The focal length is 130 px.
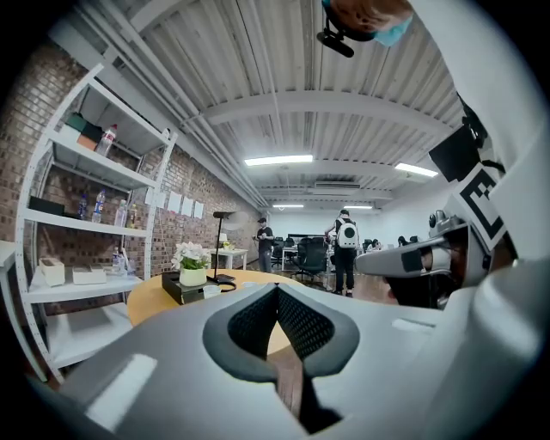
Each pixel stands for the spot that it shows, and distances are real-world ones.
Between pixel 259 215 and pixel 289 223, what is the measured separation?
4.779 feet

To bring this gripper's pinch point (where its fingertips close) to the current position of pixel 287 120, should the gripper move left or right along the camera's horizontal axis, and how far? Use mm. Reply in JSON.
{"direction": "right", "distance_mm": 225}

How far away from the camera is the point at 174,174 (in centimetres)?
157.7

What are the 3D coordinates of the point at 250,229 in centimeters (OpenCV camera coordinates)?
(-86.2, 36.4, 480.6)

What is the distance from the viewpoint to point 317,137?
212.8 centimetres

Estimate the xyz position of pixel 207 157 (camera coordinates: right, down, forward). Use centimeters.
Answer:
(-132.1, -124.2, 229.0)

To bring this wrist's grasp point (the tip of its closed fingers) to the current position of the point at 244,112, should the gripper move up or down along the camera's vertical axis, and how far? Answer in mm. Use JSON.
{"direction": "up", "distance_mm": 1466}

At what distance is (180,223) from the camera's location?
1.754 meters

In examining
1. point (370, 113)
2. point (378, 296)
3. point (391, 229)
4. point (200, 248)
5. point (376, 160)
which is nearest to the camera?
point (200, 248)

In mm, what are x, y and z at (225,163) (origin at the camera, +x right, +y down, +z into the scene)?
(-964, -1127, 2405)

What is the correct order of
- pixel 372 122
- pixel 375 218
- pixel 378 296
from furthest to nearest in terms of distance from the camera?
pixel 375 218
pixel 378 296
pixel 372 122

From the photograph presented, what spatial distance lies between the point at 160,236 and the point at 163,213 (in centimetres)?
31.9

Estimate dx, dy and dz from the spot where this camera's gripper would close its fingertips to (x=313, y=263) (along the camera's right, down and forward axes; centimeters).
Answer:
(89.8, 95.1, 267.5)

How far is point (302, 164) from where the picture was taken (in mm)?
2859

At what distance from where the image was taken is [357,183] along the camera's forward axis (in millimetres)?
3312

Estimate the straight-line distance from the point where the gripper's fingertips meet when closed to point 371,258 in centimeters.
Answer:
10.1

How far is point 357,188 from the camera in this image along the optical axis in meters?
3.311

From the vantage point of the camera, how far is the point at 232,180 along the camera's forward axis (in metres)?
3.331

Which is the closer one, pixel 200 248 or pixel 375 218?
pixel 200 248

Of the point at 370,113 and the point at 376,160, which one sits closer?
the point at 370,113

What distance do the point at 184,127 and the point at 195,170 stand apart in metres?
0.749

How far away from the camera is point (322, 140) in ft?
7.197

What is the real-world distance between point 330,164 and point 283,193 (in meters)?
1.958

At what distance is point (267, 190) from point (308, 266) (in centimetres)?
290.0

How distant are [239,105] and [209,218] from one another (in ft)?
6.779

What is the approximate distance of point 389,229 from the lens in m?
3.853

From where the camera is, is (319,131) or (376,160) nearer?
(319,131)
